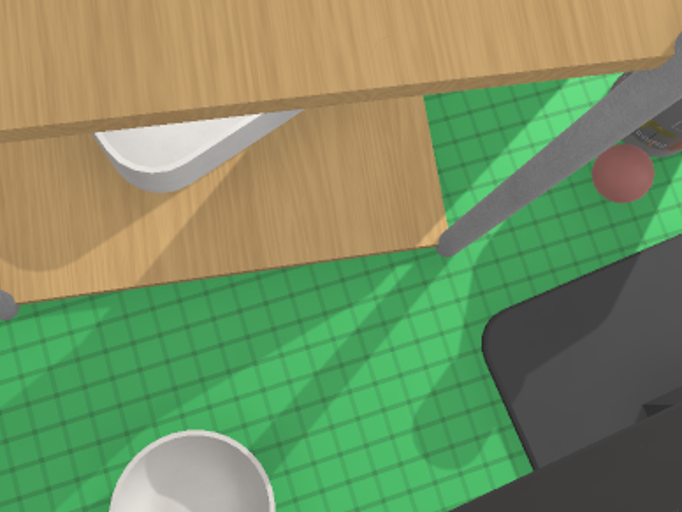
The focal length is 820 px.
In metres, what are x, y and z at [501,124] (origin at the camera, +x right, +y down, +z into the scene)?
(0.112, -0.093, 0.572)

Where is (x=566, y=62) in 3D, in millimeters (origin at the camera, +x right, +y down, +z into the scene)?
(67, -57, 241)

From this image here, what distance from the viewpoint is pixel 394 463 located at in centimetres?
52.2

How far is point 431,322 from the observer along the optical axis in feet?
1.774

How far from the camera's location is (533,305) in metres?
0.541

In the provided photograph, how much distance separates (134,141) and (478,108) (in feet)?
0.777

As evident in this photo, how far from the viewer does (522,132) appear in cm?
57.2

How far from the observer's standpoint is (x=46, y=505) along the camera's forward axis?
0.493 metres

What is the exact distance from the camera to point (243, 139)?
515 millimetres

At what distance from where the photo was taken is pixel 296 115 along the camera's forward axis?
54.4cm

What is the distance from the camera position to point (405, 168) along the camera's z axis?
54.6cm

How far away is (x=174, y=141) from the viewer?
1.730 ft

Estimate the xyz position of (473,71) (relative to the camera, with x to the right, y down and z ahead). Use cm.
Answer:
(3.9, -5.4, 23.7)
